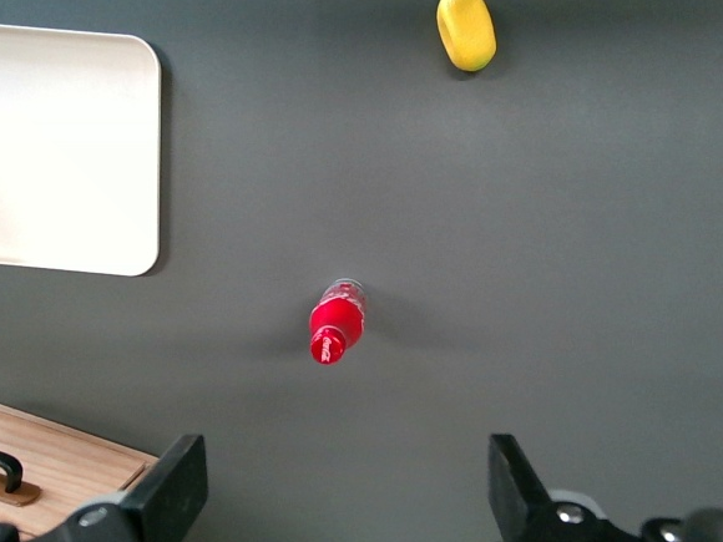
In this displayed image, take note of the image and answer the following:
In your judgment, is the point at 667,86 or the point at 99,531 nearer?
the point at 99,531

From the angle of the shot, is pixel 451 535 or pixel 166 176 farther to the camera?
pixel 451 535

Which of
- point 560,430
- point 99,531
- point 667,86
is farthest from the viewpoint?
point 560,430

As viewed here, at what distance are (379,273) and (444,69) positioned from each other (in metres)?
0.237

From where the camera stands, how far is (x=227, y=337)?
578 millimetres

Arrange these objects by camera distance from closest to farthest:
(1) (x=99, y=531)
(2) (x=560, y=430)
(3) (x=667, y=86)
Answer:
1. (1) (x=99, y=531)
2. (3) (x=667, y=86)
3. (2) (x=560, y=430)

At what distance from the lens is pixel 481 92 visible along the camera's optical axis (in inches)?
20.67

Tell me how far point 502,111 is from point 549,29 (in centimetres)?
9.7

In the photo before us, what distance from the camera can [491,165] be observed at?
1.756 feet

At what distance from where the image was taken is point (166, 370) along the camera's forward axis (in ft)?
1.928

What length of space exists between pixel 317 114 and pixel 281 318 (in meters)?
0.238

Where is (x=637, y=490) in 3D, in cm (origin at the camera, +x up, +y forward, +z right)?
(-27.3, 58.0, 34.4)

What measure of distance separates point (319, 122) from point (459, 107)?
0.155 m

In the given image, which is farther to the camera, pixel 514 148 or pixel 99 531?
pixel 514 148

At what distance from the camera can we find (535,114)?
52.5 centimetres

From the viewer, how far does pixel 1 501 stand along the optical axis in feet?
1.576

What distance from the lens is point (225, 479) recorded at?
604 mm

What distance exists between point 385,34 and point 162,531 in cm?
52.5

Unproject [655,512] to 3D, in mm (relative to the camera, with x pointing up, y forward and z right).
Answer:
(-304, 584, 368)

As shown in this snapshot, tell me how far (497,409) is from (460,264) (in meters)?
0.183

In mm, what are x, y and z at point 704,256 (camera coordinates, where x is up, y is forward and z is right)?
(17, 537, 394)

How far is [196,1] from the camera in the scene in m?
0.530

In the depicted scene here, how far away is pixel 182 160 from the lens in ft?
1.813
